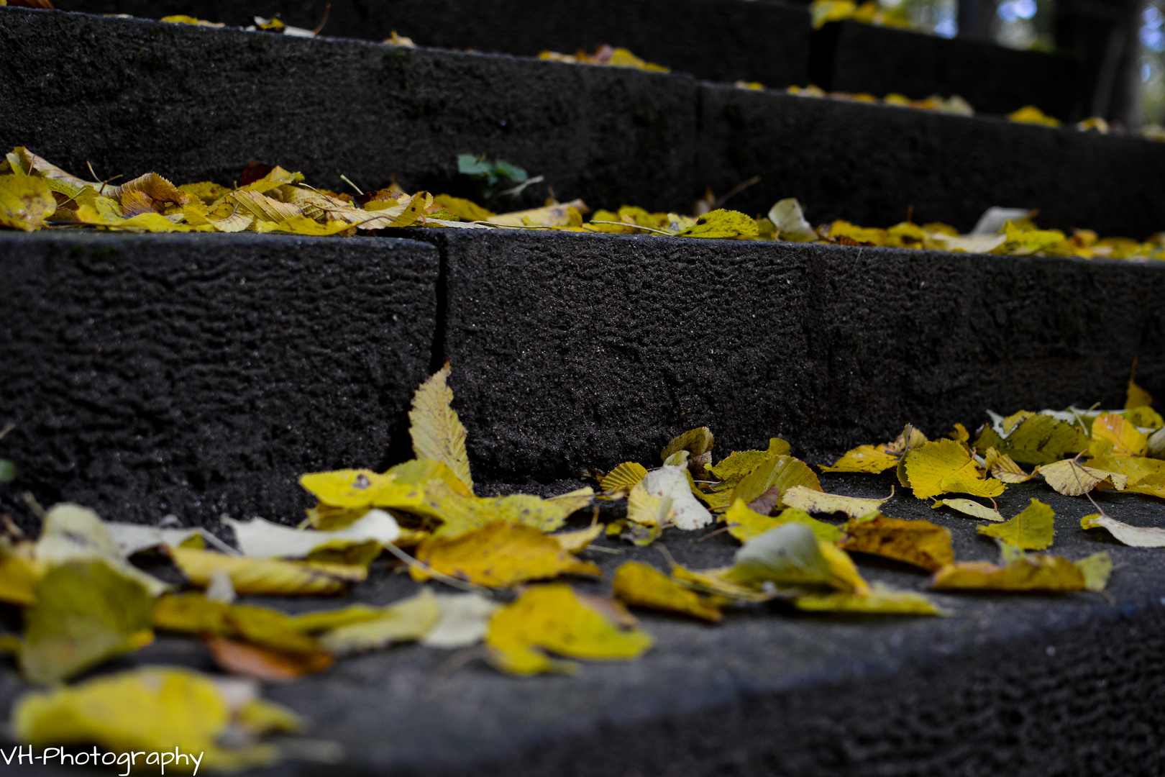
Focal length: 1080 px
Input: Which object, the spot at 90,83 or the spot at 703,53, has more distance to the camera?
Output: spot at 703,53
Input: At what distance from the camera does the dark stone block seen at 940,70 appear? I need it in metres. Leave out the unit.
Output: 2.06
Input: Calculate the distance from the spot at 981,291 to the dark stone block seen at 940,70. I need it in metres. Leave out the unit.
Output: 0.90
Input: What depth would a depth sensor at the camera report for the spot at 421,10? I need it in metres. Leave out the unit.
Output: 1.60
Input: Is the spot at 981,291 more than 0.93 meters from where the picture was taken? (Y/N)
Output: Y
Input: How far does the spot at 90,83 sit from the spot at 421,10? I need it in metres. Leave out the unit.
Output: 0.55
